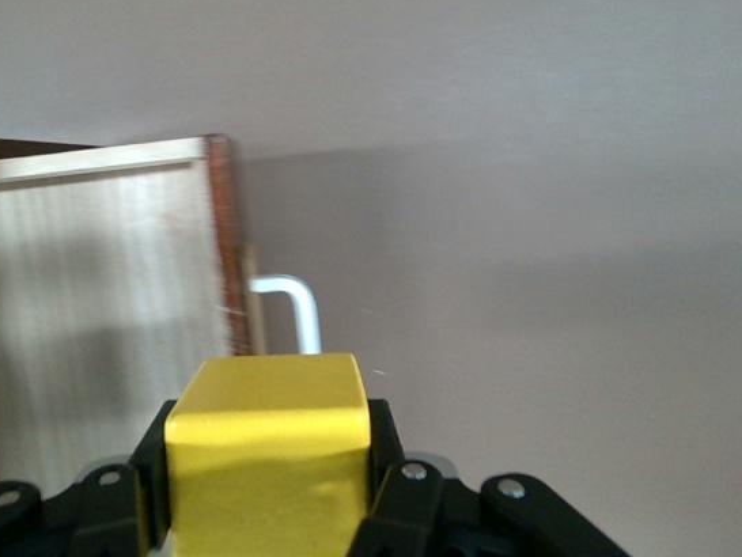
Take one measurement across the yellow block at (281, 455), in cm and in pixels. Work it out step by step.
Real size ≈ 4.8 cm
Edges: (167, 455), (367, 455)
Size in pixels = 367 - 167 = 200 px
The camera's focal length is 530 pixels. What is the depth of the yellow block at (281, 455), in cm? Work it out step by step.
Distance from the camera = focal length × real size / size in pixels = 530 × 4.8 / 200 = 12.7 cm
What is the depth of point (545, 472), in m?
0.450
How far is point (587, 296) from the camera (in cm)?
42.9
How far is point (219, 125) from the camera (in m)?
0.421
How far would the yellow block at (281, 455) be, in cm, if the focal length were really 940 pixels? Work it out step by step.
Distance from the camera = focal length × real size / size in pixels = 940 × 4.8 / 200 = 22.6 cm
